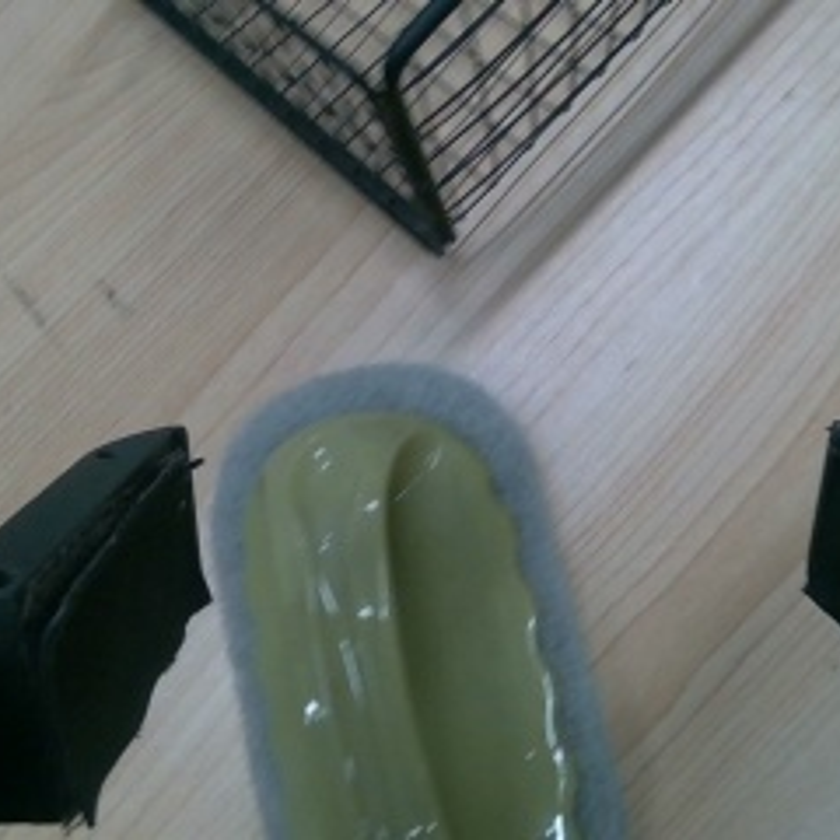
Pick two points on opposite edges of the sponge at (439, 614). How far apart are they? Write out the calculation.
Actual span ≈ 8.7 cm
Edges: (236, 666), (565, 583)
Apparent span = √((565 - 236)² + (666 - 583)²) = 339 px
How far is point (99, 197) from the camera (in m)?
0.225
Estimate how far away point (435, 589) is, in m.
0.153
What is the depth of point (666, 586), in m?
0.178
